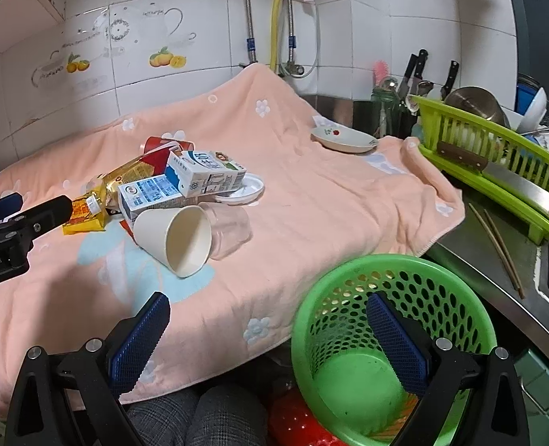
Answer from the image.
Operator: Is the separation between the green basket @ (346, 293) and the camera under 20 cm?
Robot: No.
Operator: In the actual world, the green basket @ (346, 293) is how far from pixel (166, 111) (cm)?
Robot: 57.8
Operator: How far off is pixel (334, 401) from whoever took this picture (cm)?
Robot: 35.2
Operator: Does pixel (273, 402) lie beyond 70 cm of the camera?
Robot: No.
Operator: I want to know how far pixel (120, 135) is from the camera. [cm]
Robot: 48.5
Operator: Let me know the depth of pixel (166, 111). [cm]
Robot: 53.4
